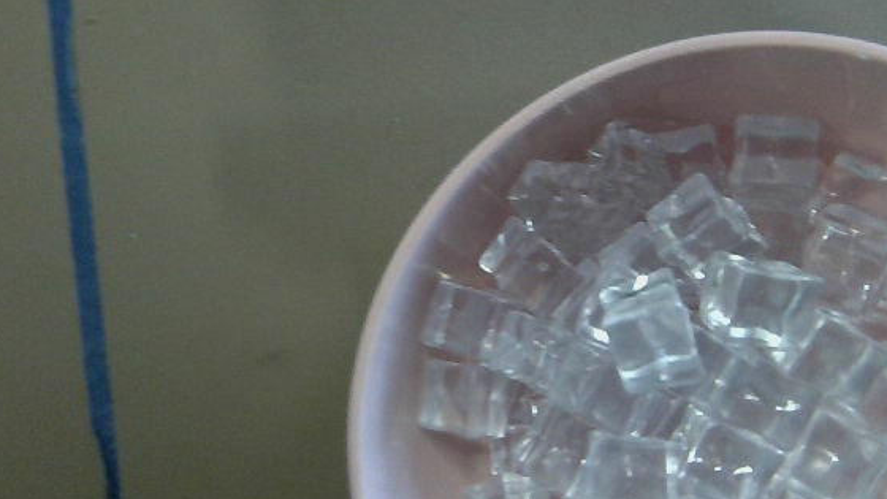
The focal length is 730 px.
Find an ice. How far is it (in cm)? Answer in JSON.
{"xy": [697, 222], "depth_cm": 21.8}
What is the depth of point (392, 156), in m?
0.280
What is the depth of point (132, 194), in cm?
28.7
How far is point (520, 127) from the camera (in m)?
0.178
